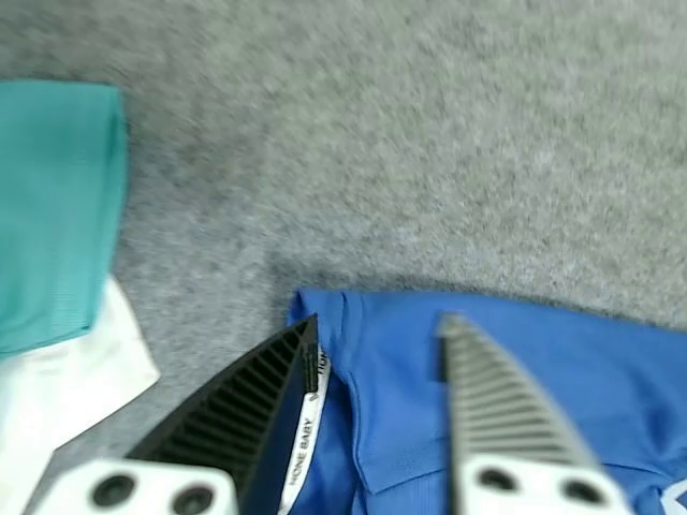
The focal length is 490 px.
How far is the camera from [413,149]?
0.710 feet

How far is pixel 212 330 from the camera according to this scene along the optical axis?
0.660ft

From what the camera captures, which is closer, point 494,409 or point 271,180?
point 494,409

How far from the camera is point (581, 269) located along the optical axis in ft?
0.734

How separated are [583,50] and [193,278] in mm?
205

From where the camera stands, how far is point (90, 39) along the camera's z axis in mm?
200

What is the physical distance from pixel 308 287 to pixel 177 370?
63 millimetres

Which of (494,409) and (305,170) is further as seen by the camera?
(305,170)

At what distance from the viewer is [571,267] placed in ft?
0.732

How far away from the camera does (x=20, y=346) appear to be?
0.574ft

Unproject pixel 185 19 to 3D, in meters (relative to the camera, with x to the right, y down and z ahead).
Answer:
(-0.063, -0.098, 0.206)

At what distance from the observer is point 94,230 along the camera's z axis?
18.7 cm

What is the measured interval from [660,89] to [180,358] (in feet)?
0.828

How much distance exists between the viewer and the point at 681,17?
237 millimetres

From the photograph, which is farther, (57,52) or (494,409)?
(57,52)

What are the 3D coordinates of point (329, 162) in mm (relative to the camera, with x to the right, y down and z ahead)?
(-3, -40, 211)

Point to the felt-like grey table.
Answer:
[429,129]

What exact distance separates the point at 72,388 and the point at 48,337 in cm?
2.4
